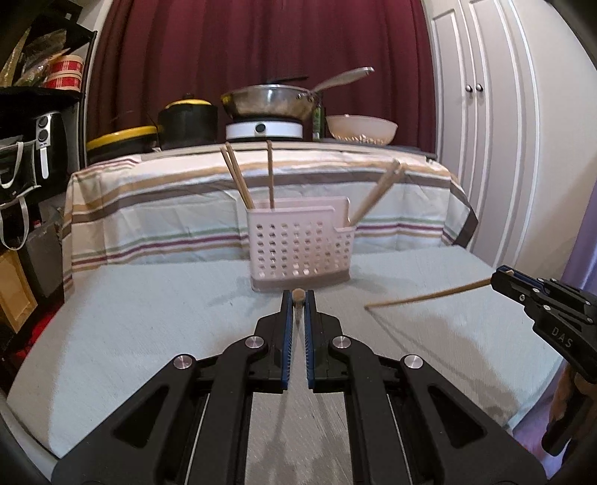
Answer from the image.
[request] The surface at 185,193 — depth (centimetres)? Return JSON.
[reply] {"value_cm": 51.1}
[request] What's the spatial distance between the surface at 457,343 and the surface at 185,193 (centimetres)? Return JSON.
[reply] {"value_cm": 63.4}
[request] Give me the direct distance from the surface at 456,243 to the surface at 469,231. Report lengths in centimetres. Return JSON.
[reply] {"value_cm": 6.6}
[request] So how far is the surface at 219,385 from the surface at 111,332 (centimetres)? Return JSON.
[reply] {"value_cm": 35.2}
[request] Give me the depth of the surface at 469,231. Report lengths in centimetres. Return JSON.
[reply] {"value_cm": 60.7}
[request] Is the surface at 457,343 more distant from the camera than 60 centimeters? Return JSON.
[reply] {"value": false}
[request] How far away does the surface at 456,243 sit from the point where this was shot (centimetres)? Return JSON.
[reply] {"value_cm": 63.6}
